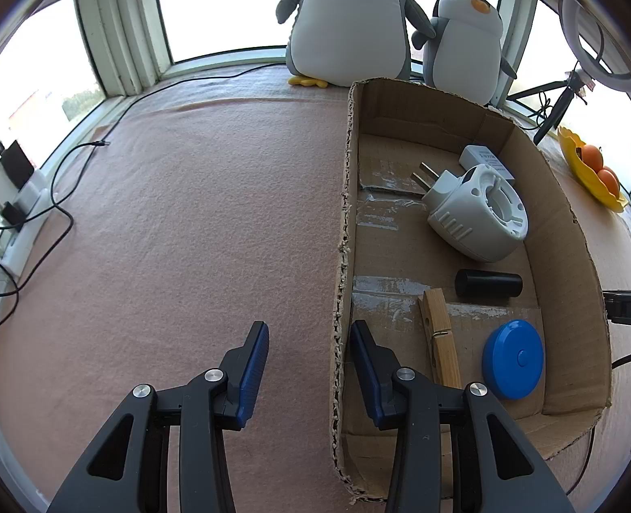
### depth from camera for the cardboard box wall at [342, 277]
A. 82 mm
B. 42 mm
A

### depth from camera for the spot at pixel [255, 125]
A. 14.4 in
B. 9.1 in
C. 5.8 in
B

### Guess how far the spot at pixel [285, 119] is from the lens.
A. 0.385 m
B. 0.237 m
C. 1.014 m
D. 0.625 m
B

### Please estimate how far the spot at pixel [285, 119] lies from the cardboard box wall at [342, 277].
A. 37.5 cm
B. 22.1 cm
B

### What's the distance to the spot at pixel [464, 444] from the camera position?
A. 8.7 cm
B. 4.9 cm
B

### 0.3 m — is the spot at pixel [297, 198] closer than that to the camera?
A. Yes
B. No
A

